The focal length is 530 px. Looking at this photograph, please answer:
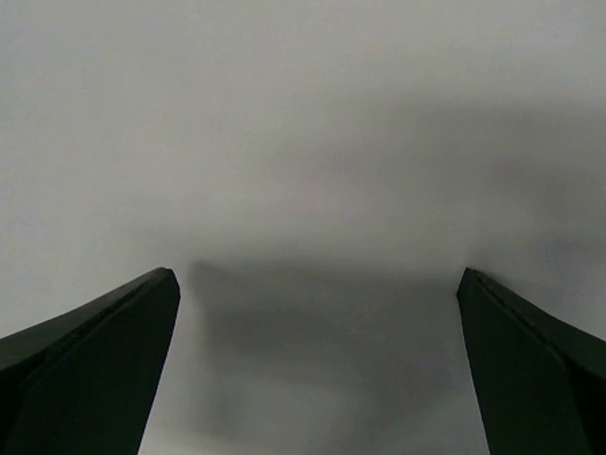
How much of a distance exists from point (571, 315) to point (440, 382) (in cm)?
4.2

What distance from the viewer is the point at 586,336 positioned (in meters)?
0.093

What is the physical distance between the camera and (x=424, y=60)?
0.132m

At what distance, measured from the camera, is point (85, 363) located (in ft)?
0.326

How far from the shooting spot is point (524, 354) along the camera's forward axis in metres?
0.097

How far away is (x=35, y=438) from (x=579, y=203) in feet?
0.423

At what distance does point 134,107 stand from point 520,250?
115 millimetres

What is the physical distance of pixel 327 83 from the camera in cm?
13.9

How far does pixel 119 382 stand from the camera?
11.4cm

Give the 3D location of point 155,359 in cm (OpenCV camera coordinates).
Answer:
(-3.7, 3.3, 13.6)

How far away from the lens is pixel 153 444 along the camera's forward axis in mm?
186

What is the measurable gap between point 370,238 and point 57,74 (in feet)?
0.334

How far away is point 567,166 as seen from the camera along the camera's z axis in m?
0.130

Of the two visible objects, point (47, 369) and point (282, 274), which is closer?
point (47, 369)

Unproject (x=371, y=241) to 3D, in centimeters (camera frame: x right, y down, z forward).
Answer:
(2.0, 0.4, 14.8)

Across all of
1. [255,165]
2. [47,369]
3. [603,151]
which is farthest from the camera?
[255,165]

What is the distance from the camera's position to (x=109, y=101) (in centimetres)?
15.5

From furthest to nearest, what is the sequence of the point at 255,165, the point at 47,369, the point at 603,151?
the point at 255,165
the point at 603,151
the point at 47,369

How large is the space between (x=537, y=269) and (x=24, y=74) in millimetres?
156

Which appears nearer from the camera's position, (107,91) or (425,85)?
(425,85)

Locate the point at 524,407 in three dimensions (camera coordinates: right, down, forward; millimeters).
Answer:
(42, 34, 98)

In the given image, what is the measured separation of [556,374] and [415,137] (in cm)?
7.4

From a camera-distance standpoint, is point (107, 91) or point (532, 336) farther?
point (107, 91)
